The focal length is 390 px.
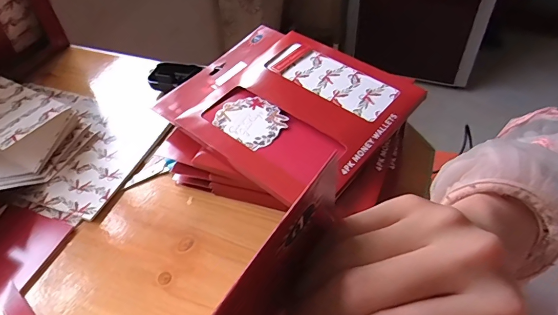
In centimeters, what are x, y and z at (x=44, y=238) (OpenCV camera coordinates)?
(-27.9, 9.6, 46.0)

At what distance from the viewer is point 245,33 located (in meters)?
1.625

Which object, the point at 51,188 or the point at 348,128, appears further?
the point at 51,188

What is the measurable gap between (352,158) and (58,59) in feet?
1.825

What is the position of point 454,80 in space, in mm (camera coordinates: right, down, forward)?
(804, -350, 1769)

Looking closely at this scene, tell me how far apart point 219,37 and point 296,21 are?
0.534 m

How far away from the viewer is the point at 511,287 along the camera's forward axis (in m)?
0.121

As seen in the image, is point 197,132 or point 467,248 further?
point 197,132

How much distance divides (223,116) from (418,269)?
11.89 inches

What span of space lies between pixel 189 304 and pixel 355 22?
5.600ft

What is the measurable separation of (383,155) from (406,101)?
2.43 inches

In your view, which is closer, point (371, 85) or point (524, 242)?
point (524, 242)

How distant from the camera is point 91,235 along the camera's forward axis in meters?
0.396

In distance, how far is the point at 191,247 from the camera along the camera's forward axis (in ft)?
1.267

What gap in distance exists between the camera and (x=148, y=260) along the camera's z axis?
1.235 ft

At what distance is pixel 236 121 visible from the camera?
394 mm

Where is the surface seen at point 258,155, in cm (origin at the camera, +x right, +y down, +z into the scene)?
(-1.9, -0.2, 36.7)

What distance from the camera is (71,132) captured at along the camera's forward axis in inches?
18.78

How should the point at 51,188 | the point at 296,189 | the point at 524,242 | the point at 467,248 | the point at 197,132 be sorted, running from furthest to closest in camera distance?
1. the point at 51,188
2. the point at 197,132
3. the point at 296,189
4. the point at 524,242
5. the point at 467,248

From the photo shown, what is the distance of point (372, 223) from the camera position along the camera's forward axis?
147mm

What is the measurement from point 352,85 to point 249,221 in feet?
0.594

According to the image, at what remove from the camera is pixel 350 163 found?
356 millimetres

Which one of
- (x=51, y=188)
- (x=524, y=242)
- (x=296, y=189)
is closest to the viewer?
(x=524, y=242)
